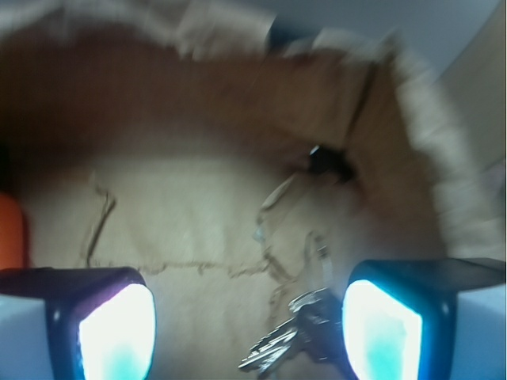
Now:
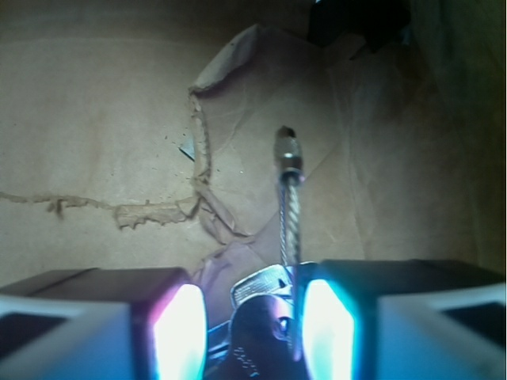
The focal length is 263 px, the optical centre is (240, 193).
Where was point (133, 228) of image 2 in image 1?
[237, 277]
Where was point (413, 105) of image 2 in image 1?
[366, 208]
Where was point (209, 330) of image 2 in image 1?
[280, 326]
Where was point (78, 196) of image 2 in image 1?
[208, 262]
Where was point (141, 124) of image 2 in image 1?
[233, 223]
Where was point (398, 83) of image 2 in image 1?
[357, 197]
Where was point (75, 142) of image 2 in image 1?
[202, 234]
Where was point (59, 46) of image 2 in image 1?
[184, 180]
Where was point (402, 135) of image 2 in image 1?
[362, 223]
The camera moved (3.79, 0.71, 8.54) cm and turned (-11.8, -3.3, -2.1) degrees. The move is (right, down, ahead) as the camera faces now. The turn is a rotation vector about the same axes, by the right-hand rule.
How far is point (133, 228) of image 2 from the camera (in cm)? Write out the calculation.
Same point in image 1: (237, 277)
Lens distortion: small
With the camera's turn undone = (237, 277) rotated by (11.8, 3.3, 2.1) degrees = (250, 220)
Shift in x = 250 - 133 = 117 px
Pixels from centre = 250 - 240 = 10 px
Depth = (focal length * move right - pixels from centre * move ahead) / shift = (263 * 3.79 - 10 * 8.54) / 117 = (996.77 - 85.4) / 117 = 911.37 / 117 = 7.8 cm
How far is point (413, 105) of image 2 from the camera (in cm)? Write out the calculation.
Same point in image 1: (366, 208)
Lens distortion: too large to triangulate
Estimated depth ≈ 8.2 cm
